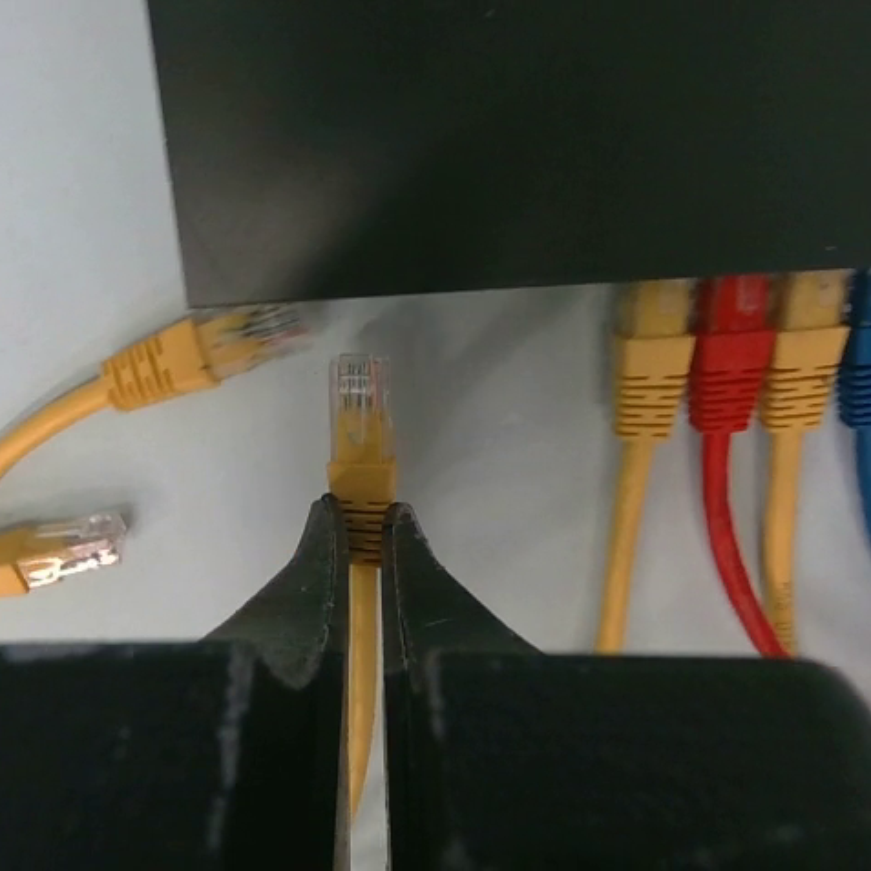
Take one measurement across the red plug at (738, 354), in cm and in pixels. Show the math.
True span: about 1.5 cm
Opposite edges: (696, 351), (771, 357)
Span in pixels = sqrt((771 - 696)^2 + (357 - 351)^2) = 75 px
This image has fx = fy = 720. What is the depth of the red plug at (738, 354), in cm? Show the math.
Distance from the camera = focal length * true span / span in pixels = 720 * 1.5 / 75 = 14.4 cm
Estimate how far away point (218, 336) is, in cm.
14.5
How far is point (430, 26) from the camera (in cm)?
11.2
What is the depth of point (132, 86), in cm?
13.6
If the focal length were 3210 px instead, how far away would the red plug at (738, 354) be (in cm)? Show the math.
Distance from the camera = focal length * true span / span in pixels = 3210 * 1.5 / 75 = 64.2 cm
